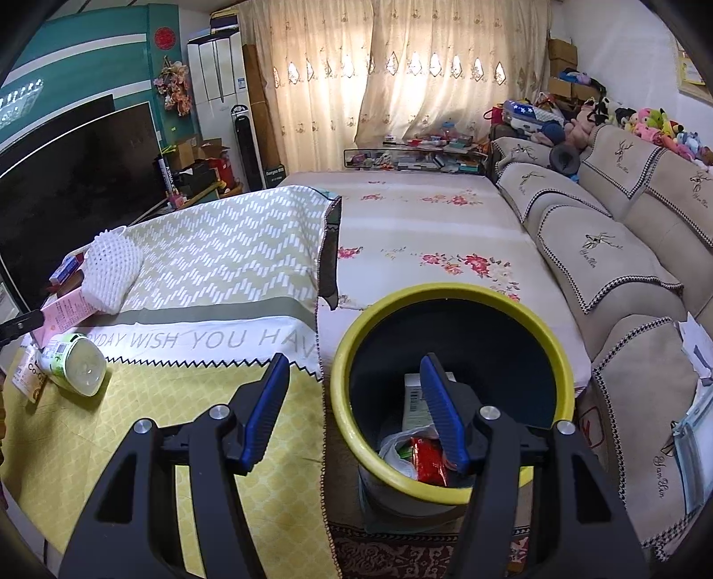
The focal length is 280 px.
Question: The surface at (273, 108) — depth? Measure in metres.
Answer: 2.288 m.

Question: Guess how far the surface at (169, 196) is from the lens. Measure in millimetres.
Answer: 1634 mm.

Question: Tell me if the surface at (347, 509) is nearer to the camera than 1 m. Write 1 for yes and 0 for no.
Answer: 1

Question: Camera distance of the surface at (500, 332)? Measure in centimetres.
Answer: 28.8 cm.

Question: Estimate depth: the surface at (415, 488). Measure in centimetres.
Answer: 15.2 cm.

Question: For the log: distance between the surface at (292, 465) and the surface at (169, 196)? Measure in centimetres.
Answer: 217.9 cm.

